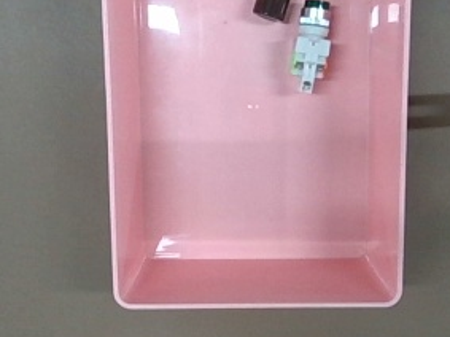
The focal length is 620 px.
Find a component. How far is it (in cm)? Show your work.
Pixel: (314, 40)
Endpoints: (304, 92), (321, 0)
Apparent size = √((321 − 304)² + (92 − 0)²) = 94 px
Actual size ≈ 8.2 cm
Distance = focal length × actual size / apparent size = 620 × 8.2 / 94 = 54.1 cm
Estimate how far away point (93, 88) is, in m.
0.590
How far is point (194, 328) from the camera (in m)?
0.627
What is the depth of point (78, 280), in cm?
62.1
